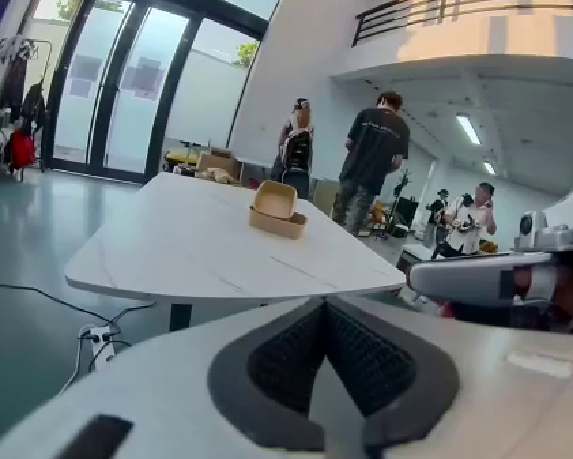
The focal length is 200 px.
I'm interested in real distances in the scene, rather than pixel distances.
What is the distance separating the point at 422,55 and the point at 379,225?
364.6 cm

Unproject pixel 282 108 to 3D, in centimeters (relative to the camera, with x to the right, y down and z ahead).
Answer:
(-9.9, -173.9, 265.6)

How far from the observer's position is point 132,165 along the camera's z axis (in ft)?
8.04

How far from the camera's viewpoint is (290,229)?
21.44 inches

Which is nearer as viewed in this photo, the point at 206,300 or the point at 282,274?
the point at 206,300

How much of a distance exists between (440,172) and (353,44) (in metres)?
4.10

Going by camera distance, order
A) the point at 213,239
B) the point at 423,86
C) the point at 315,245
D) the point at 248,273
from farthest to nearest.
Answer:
the point at 423,86 → the point at 315,245 → the point at 213,239 → the point at 248,273

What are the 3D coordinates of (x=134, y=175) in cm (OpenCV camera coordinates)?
(-212.3, -67.7, 249.9)

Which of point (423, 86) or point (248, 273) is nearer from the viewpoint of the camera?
point (248, 273)

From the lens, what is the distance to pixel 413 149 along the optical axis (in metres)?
4.21

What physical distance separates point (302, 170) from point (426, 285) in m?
2.01

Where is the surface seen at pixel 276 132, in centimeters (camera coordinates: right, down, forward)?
(-16.5, -139.7, 278.5)

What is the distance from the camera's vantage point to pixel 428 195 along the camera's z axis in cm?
480.4

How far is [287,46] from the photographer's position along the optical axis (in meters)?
2.28

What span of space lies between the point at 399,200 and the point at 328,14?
4.16 m

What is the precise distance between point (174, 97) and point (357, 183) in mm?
2581

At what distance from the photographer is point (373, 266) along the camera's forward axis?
1.722 feet

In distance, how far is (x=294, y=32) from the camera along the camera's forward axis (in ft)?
7.18

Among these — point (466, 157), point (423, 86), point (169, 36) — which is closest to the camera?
point (169, 36)

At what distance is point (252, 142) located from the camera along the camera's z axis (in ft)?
8.96

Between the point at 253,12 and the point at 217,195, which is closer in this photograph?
the point at 217,195

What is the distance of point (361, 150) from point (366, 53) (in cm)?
188.8

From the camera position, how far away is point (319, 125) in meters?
2.97
